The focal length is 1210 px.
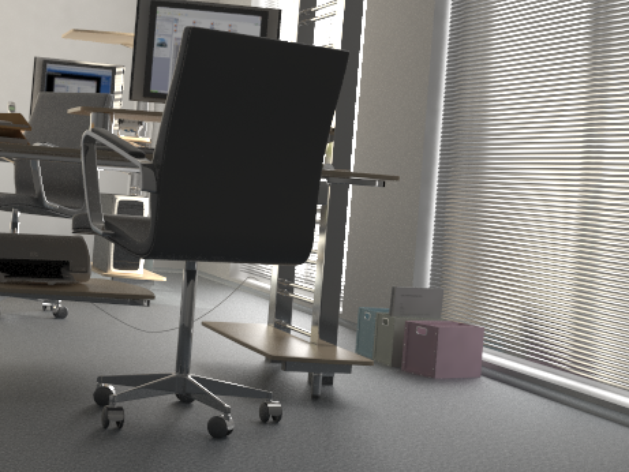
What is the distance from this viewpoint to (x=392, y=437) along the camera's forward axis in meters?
3.41

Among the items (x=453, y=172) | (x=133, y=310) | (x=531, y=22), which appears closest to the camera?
(x=531, y=22)

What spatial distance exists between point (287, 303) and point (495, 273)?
89 cm

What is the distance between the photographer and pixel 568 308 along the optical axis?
14.6 ft

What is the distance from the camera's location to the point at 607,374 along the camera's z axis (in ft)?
13.8

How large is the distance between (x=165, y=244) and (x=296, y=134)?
470 millimetres

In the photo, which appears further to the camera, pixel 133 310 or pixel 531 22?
pixel 133 310

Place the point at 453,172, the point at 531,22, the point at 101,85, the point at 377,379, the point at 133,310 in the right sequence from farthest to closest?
the point at 101,85
the point at 133,310
the point at 453,172
the point at 531,22
the point at 377,379

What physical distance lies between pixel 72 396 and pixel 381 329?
1.68 metres

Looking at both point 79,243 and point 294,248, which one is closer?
point 294,248

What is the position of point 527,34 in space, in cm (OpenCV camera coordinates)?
(84, -80, 481)

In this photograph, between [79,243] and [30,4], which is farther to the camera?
[30,4]

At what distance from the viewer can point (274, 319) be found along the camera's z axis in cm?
463

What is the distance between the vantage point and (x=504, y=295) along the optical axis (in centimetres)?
488

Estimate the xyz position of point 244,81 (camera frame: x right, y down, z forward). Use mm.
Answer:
(-179, -397, 3082)

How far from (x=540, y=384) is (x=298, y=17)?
1.63 metres

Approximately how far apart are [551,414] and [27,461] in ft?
6.34

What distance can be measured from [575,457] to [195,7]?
2016mm

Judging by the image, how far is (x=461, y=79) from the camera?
532 centimetres

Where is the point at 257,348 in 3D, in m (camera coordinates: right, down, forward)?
(-0.19, 0.37, 3.97)

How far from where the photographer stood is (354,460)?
306cm

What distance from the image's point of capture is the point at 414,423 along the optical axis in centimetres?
364

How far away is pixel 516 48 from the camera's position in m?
4.90
